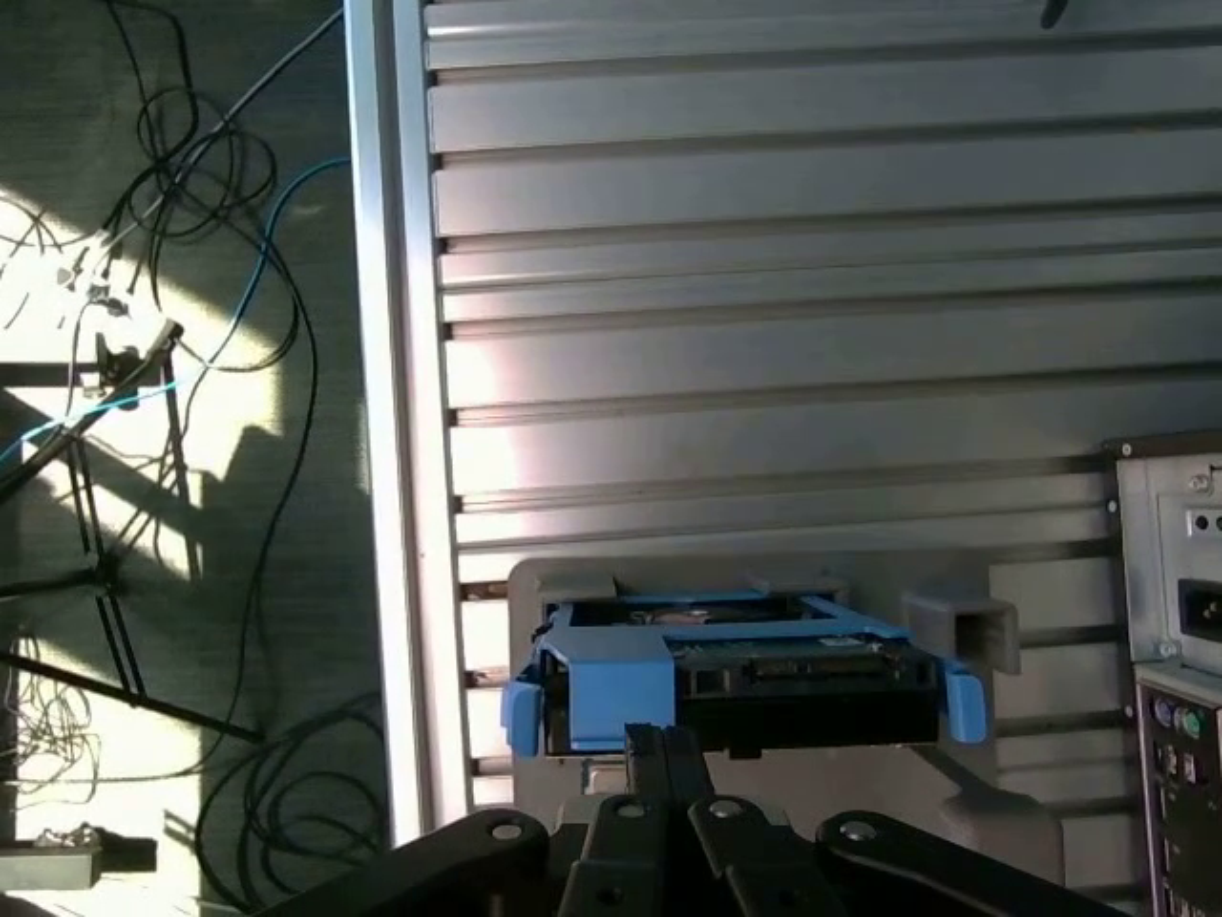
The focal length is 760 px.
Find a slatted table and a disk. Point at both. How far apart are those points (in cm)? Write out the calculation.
Slatted table: at (764, 285), depth ≈ 35.1 cm
Disk: at (764, 671), depth ≈ 19.2 cm
Difference across the image ≈ 14.1 cm
Depth difference = 35.1 - 19.2 = 15.9 cm
Distance = √(difference across the image² + depth difference²) = √(14.1² + 15.9²) = 21.3 cm
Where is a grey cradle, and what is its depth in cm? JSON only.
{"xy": [976, 629], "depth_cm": 32.0}
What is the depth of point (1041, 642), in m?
0.35
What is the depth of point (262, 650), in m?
1.18
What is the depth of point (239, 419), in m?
1.19
